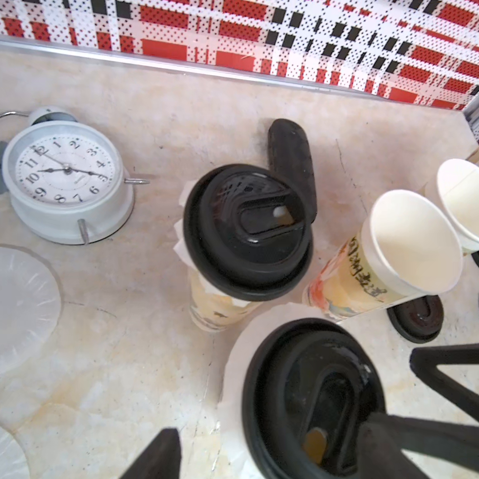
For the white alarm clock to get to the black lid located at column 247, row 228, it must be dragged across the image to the right.
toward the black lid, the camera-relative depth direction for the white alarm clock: closer
